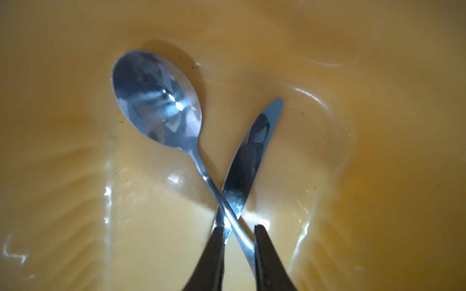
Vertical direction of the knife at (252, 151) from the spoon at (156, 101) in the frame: down
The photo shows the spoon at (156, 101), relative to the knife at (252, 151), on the left.
